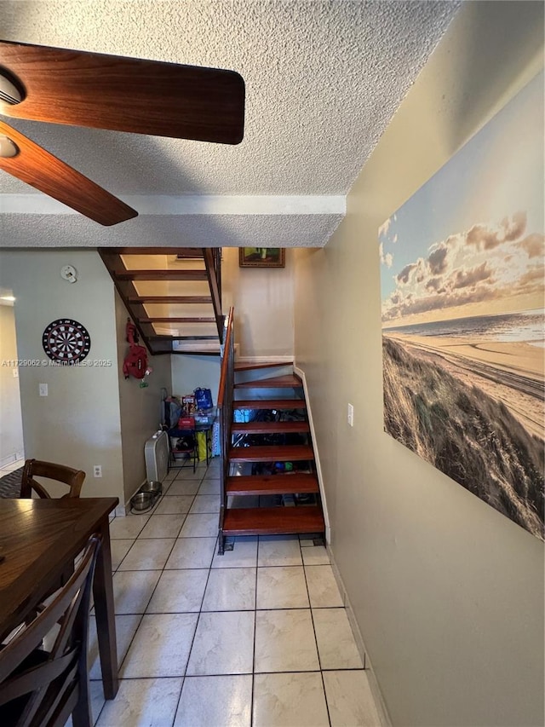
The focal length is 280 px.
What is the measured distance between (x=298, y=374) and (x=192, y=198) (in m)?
2.33

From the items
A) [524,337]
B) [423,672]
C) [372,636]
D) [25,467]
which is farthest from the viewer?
[25,467]

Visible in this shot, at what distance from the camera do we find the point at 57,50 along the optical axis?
530 mm

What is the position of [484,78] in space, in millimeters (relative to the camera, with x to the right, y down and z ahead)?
(455, -612, 599)

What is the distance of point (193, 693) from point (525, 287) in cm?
199

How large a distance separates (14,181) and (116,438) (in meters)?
2.03

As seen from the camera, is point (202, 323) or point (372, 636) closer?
point (372, 636)

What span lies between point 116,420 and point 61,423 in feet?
1.65

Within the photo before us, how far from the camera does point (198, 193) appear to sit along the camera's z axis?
1.50 meters

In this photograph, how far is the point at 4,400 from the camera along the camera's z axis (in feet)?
12.7

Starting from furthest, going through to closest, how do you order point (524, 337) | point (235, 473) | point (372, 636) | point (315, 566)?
point (235, 473)
point (315, 566)
point (372, 636)
point (524, 337)

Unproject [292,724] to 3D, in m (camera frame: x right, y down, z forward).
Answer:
(0.08, 1.52, 1.18)

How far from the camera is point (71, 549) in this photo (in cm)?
105

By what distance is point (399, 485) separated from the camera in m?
0.99

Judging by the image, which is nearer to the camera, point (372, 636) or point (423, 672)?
point (423, 672)

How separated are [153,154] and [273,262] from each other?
2905mm

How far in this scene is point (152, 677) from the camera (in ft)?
4.40

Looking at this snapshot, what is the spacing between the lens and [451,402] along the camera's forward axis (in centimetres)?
66

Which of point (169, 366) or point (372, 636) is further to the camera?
point (169, 366)

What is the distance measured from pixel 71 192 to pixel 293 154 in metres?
0.89

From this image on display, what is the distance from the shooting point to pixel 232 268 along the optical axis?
4.04 metres

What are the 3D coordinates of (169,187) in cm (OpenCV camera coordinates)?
(-54, -92, 145)

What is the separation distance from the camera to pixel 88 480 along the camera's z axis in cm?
261
